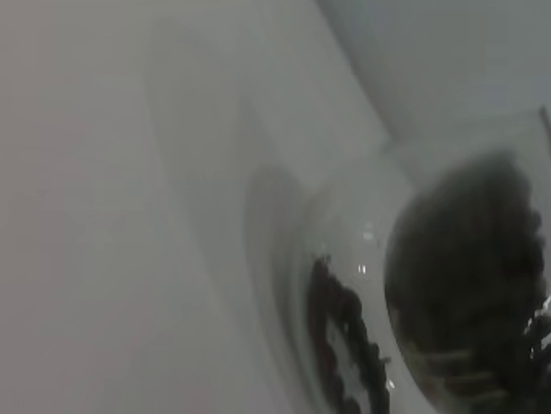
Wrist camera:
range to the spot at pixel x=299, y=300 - 28cm.
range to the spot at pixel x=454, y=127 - 51cm.
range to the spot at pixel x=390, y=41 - 48cm.
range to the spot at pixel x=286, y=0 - 41cm.
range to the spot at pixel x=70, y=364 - 16cm.
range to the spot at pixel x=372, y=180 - 42cm.
